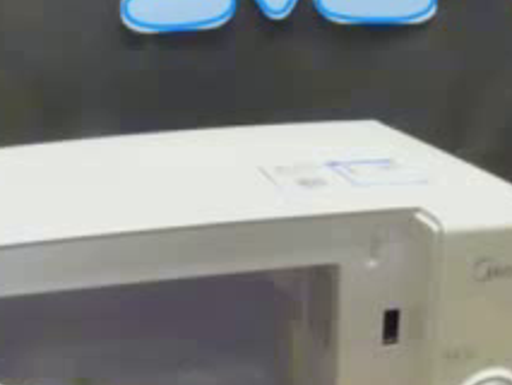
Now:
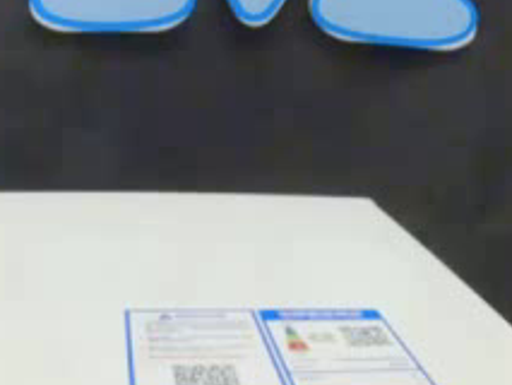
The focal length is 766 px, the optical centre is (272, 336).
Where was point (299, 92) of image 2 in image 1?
[314, 62]
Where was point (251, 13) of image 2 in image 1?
[274, 10]
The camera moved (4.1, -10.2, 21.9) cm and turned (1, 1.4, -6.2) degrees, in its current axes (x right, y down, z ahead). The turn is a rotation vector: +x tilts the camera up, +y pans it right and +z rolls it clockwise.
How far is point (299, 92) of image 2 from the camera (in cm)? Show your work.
Match in image 1: (314, 62)
Lens distortion: too large to triangulate
Depth by eye ≈ 56.1 cm
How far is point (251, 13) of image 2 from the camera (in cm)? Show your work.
Match in image 1: (274, 10)
Lens distortion: too large to triangulate
Depth by eye ≈ 52.0 cm
